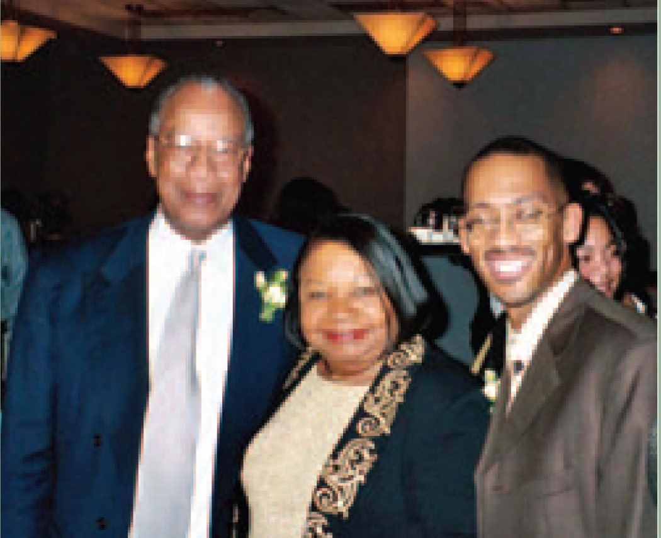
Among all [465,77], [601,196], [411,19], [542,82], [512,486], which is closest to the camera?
[512,486]

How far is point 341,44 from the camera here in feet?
36.1

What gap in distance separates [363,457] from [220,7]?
8942 millimetres

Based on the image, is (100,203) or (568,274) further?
(100,203)

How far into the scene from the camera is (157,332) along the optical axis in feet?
6.26

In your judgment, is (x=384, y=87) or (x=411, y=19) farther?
(x=384, y=87)

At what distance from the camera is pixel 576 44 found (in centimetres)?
1045

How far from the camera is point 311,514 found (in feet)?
5.14

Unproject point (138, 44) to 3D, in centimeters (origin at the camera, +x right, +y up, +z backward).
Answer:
(-214, 250, -1145)

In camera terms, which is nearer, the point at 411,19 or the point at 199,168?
the point at 199,168

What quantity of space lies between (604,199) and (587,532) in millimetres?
1601

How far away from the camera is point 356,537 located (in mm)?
1530

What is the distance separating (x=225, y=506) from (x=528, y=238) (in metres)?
0.78

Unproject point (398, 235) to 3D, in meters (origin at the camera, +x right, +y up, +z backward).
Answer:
(0.11, 0.06, -1.72)

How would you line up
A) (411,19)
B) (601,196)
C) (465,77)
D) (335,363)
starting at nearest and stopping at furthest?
(335,363), (601,196), (411,19), (465,77)

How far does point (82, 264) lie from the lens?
1.92 metres

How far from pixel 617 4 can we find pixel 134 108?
17.9ft

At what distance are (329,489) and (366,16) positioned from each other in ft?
20.2

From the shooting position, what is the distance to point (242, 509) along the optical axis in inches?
71.9

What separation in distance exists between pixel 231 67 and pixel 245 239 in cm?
986

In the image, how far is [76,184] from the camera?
38.4ft

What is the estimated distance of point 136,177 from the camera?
11.9m

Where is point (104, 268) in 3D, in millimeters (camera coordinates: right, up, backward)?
(-421, 1, -1911)
